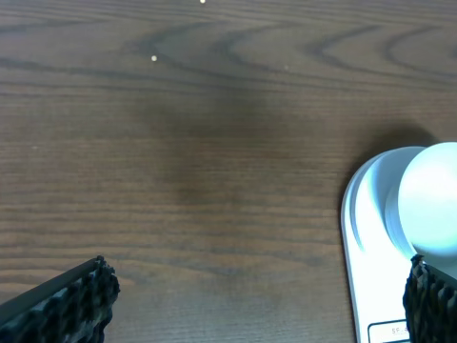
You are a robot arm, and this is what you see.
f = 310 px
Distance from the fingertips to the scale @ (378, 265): 9 inches.
